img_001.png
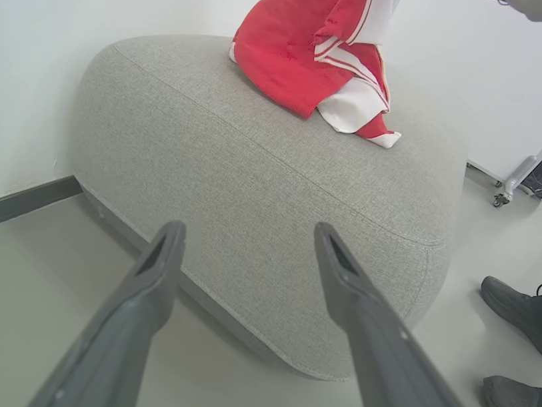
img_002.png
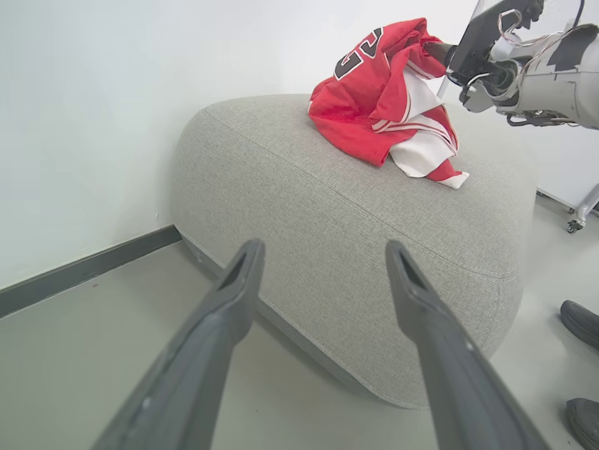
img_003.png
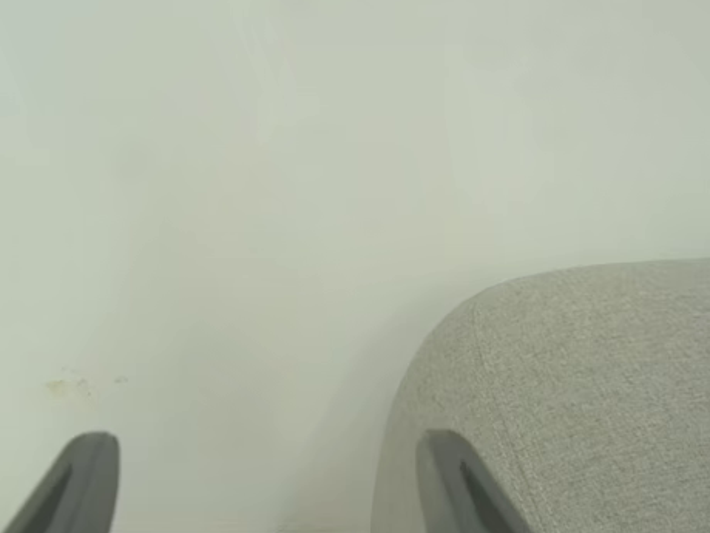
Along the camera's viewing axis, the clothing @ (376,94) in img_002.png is 42.0cm out.
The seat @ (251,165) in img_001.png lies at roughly 37.5cm from the camera.
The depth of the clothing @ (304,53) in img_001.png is 42.4cm.
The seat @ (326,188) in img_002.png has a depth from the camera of 39.3cm.
